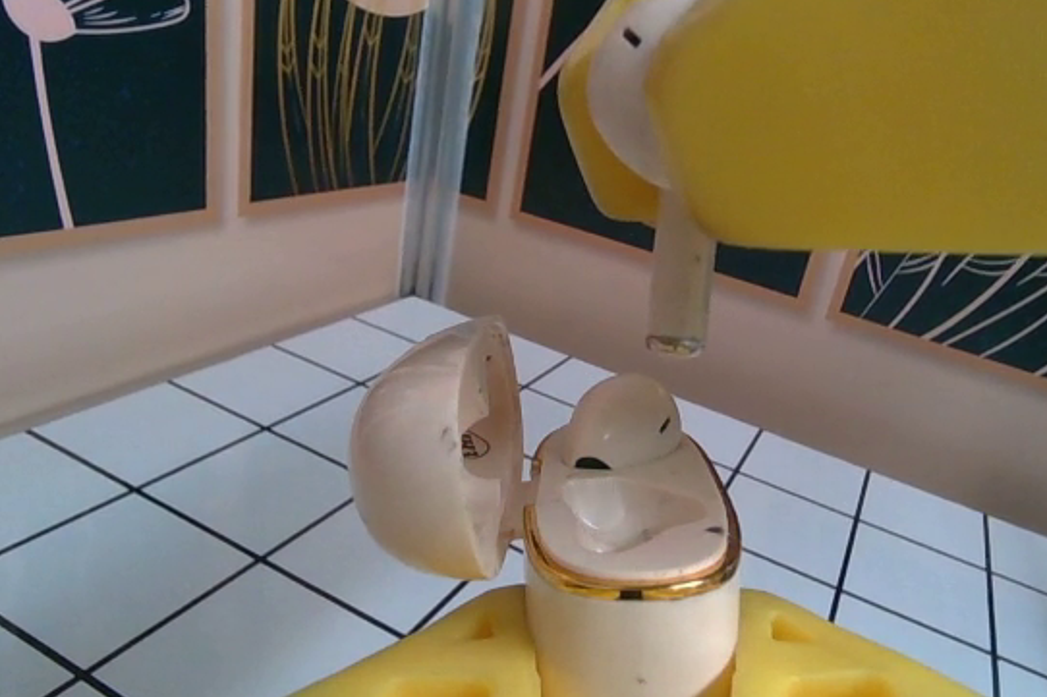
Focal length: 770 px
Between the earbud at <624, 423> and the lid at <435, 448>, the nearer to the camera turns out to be the lid.
